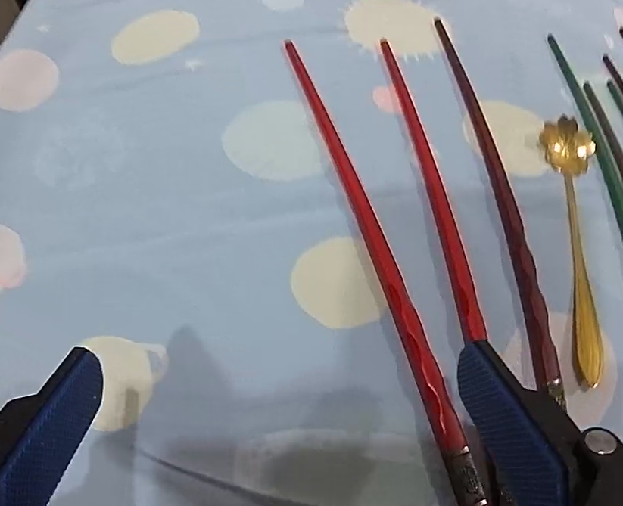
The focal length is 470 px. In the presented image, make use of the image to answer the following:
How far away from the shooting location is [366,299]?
6.24 inches

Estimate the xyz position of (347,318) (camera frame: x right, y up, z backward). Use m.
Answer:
(0.012, -0.022, -0.155)

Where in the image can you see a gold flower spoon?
[574, 244]

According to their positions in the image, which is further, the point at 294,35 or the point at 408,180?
the point at 294,35

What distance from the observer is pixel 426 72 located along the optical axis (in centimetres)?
21.5

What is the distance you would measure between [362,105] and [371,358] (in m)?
0.115

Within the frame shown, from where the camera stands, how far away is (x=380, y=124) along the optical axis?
7.79 inches

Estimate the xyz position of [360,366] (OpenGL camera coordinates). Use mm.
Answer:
(16, -37, -147)

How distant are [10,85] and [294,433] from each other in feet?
0.754

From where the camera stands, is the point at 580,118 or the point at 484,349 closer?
the point at 484,349

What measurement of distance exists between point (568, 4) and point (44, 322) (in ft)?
1.189

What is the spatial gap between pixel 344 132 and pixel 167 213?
0.268ft

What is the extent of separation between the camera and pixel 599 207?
0.176 m

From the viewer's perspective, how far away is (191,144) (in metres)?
0.194

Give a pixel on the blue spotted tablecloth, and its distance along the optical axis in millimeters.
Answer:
(162, 193), 180 millimeters

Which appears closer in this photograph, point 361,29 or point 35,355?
point 35,355

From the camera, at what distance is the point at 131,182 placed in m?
0.183

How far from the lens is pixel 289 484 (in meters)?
0.129

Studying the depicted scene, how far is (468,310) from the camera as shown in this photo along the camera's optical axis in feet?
0.499
